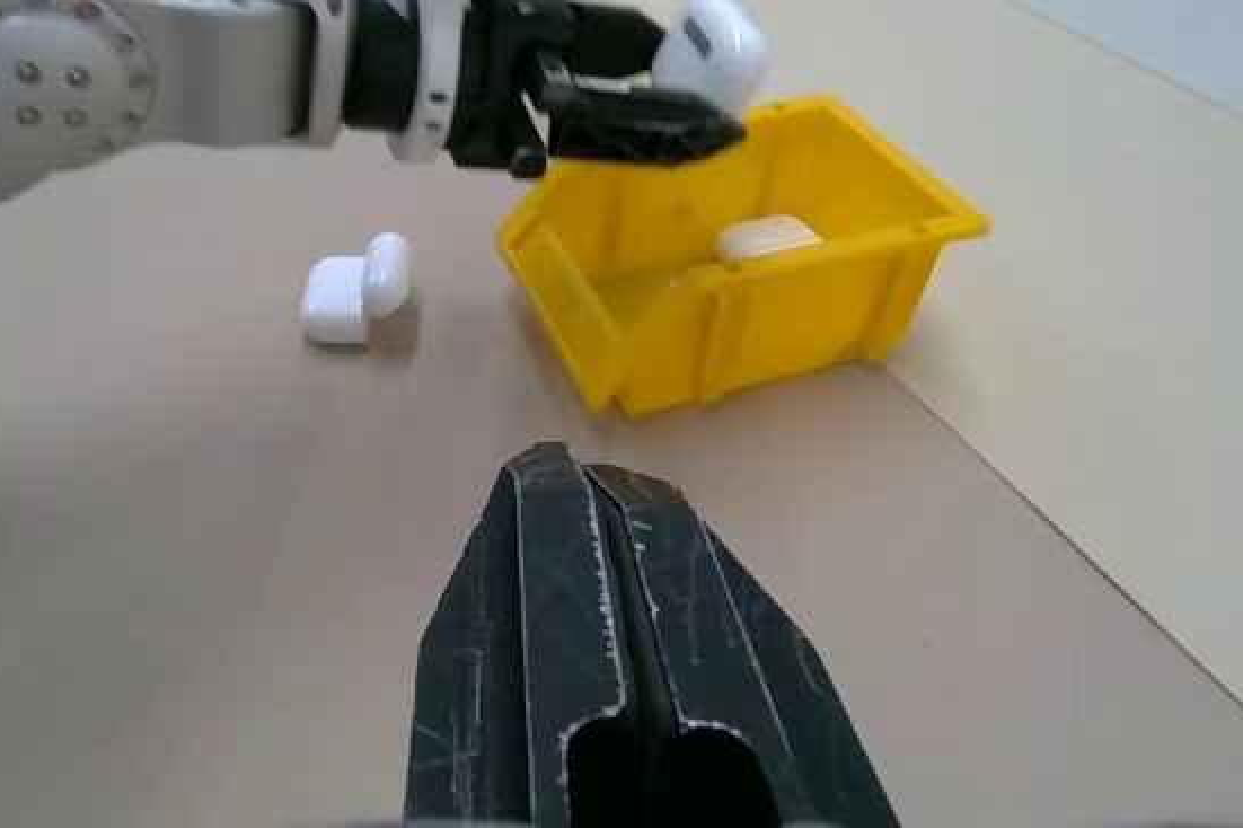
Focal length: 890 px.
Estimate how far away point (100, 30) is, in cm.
23.0
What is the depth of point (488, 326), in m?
0.426
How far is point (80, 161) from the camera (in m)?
0.258
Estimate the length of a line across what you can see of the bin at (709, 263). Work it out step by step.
Actual size ~ 18.6 cm
Edge pixels: (534, 313), (956, 194)
Apparent size = sqrt((956 - 534)**2 + (313 - 194)**2) = 438 px
